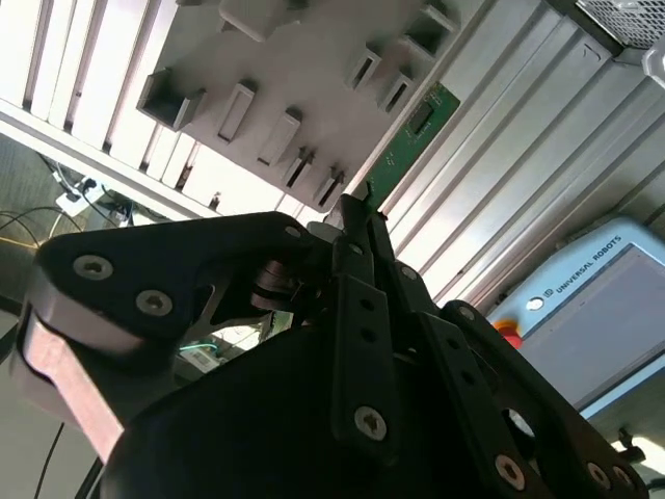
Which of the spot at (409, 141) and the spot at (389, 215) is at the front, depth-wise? spot at (409, 141)
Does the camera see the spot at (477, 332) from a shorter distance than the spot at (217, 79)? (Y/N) Y.
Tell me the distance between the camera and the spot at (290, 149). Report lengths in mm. 396
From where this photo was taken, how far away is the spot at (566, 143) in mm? 390
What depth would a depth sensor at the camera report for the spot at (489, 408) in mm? 80
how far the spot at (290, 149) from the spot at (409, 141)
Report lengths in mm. 256
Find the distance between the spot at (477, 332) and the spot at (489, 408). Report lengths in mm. 38
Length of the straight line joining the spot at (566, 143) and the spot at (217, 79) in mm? 332
